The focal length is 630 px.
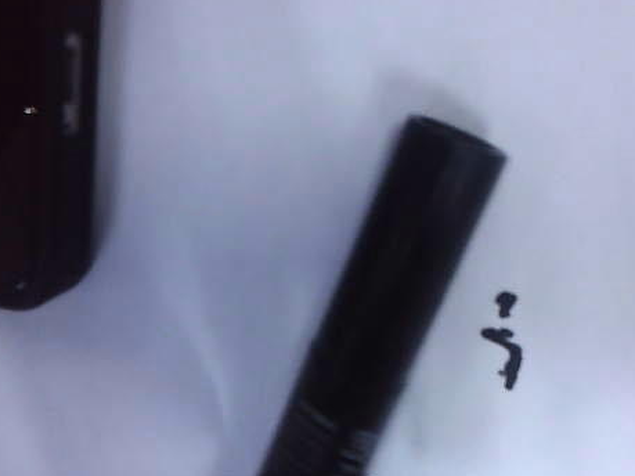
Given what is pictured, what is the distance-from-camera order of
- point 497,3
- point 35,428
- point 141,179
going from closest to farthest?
point 497,3
point 141,179
point 35,428

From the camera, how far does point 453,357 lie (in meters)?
0.103

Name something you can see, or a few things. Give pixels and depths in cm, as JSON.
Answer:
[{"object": "marker", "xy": [378, 346], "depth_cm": 9.7}]

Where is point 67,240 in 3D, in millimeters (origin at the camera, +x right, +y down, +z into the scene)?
(-41, 0, 108)

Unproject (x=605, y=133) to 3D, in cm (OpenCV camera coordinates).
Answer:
(4.1, -1.5, 8.8)

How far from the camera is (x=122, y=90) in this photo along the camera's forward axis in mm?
107

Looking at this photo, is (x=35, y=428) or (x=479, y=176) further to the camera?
(x=35, y=428)

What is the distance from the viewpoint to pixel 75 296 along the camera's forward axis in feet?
0.395

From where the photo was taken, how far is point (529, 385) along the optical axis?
0.329 ft

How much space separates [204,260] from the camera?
11.1 cm

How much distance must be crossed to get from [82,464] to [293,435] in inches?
2.06

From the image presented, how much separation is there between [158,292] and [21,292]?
0.071 ft

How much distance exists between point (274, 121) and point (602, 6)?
0.165 feet

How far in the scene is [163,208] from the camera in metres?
0.111

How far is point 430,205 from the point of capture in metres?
0.091

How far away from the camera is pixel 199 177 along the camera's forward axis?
0.107 meters

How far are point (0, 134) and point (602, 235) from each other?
0.307 ft

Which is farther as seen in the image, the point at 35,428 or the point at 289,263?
the point at 35,428
